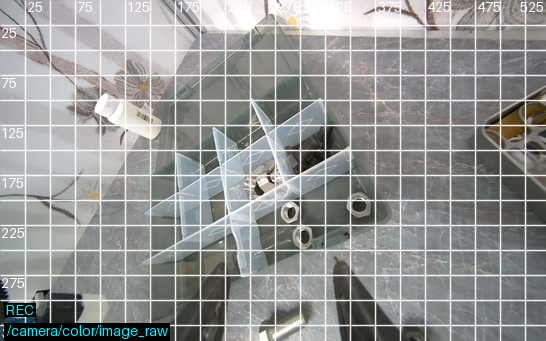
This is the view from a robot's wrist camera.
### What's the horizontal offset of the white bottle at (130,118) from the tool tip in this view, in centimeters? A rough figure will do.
Measured left/right from the fingertips, the white bottle at (130,118) sits 30 cm left.

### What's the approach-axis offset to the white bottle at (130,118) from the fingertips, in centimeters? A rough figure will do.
In the pointing direction, the distance still to close between the jaws and the white bottle at (130,118) is 33 cm.

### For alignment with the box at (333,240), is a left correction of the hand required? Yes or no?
No.

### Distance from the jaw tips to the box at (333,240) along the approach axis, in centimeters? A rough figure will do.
Along the tool axis, the box at (333,240) sits beyond the tool tip by 6 cm.

